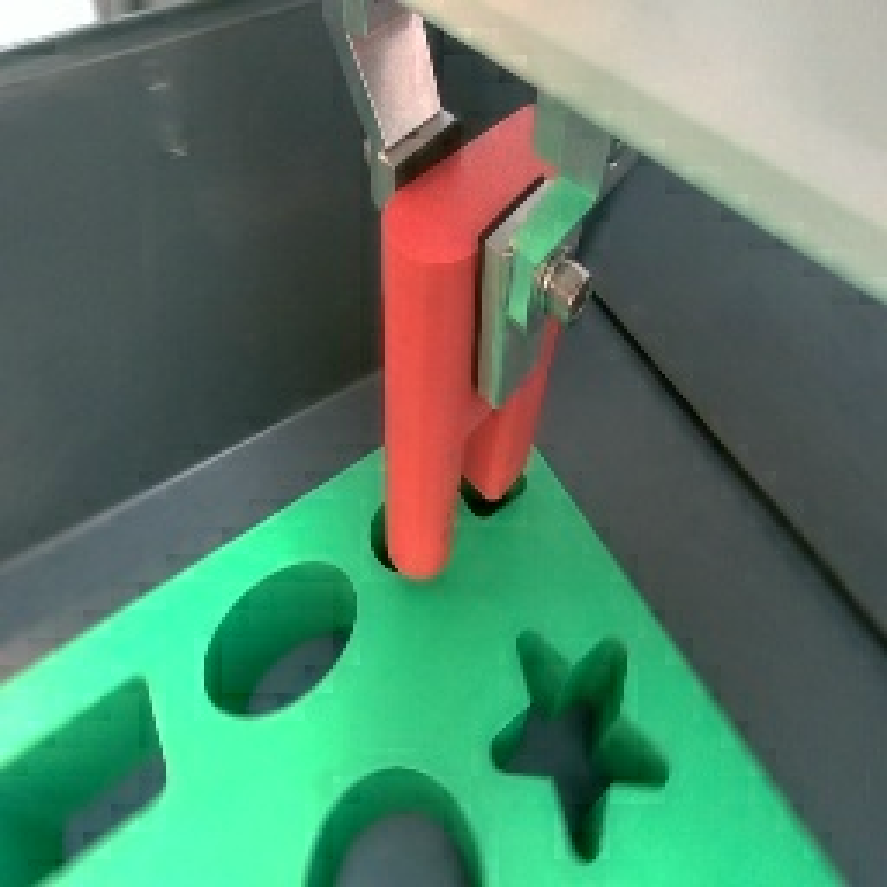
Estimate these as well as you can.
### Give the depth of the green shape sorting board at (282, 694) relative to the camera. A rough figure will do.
approximately 23 cm

